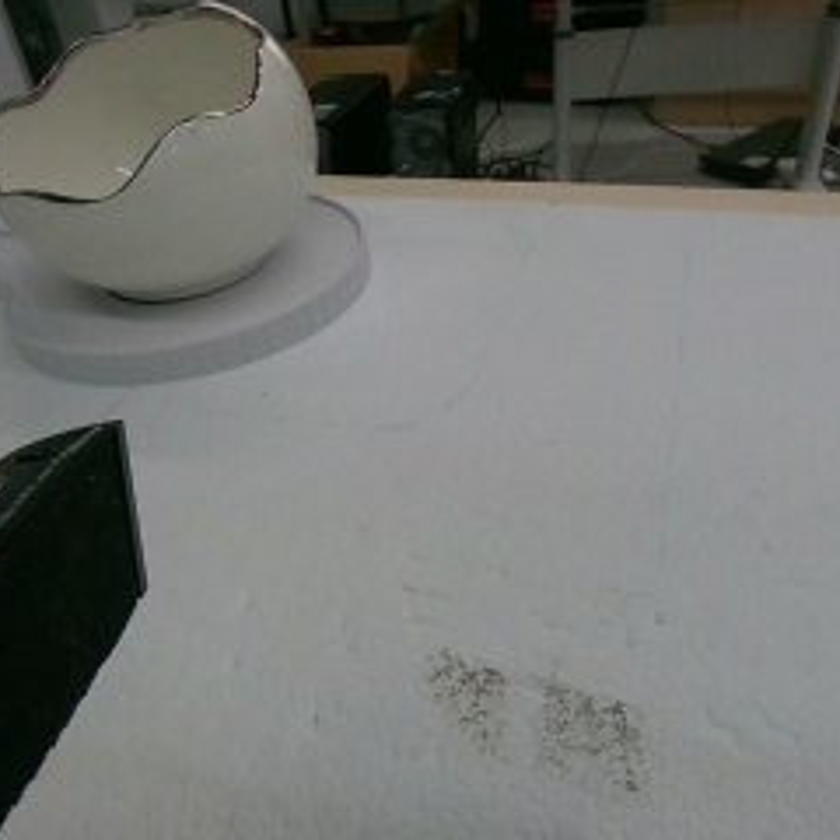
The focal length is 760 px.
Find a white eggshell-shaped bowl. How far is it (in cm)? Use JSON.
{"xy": [152, 162], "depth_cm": 26.5}
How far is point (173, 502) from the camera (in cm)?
24.4
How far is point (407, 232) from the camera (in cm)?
39.0
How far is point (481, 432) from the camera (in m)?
0.257
